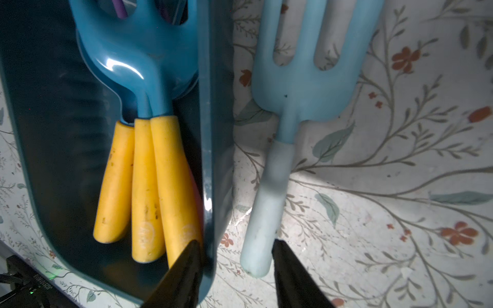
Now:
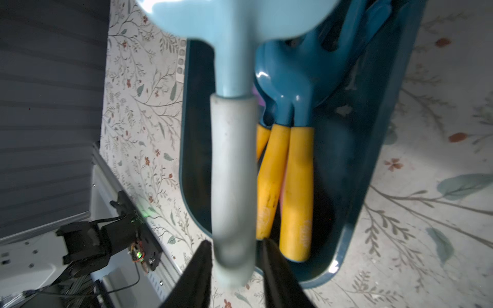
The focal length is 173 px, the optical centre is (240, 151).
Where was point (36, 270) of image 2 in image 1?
out of view
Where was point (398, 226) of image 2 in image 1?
[294, 201]
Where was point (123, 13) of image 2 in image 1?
out of view
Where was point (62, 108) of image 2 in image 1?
out of view
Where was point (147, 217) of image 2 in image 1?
[54, 278]
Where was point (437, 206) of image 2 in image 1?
[317, 170]
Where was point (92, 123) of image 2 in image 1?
out of view
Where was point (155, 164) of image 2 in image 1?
hidden
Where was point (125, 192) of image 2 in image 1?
[19, 256]
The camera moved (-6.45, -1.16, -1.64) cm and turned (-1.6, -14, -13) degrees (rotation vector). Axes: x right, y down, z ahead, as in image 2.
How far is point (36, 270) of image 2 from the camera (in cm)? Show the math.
Same point in image 1: out of view, so can't triangulate
Depth: about 25.9 cm
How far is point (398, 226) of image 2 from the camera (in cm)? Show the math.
Same point in image 1: (294, 201)
Lens distortion: small
Corrected for the turn = (294, 201) rotated by (1.6, 14, 13) degrees = (330, 218)
Disparity in x = 330 - 398 = -68 px
Pixels from centre = 330 - 240 = 90 px
Depth = (focal length * move right - pixels from centre * move ahead) / disparity = (173 * (-6.45) - 90 * (-1.64)) / (-68) = (-1115.85 - (-147.6)) / (-68) = -968.25 / (-68) = 14.2 cm
